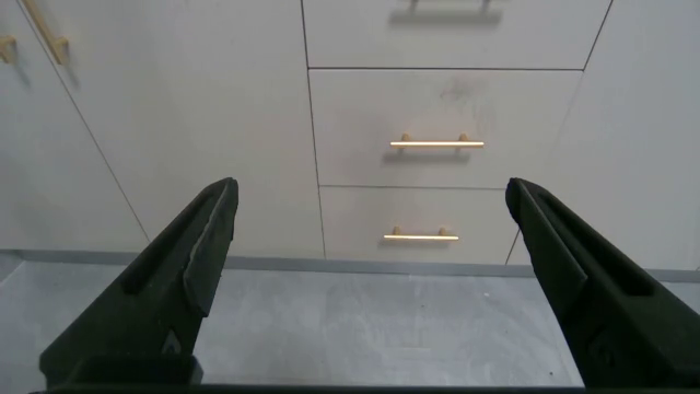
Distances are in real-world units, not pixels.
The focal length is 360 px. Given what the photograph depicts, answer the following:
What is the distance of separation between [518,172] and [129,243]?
88.4cm

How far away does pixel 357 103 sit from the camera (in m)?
0.58

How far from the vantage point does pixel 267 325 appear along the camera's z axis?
0.75 meters

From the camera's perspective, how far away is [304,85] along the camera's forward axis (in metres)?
0.56

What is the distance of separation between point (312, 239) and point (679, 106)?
70.7 cm

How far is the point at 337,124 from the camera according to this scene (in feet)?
2.00

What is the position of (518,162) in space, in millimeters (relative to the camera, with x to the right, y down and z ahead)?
(312, -59, 655)

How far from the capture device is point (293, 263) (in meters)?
0.86

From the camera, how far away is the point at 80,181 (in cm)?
72.6

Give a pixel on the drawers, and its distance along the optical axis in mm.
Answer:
(439, 125), 606 mm

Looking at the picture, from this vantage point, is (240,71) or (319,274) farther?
(319,274)

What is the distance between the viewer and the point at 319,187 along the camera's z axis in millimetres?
706

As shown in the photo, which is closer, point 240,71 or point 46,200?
point 240,71

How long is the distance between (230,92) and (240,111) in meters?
0.04

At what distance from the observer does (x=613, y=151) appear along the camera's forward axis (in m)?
0.64

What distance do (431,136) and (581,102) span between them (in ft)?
0.79

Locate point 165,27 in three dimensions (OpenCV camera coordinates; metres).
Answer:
(-0.263, -0.239, 0.513)
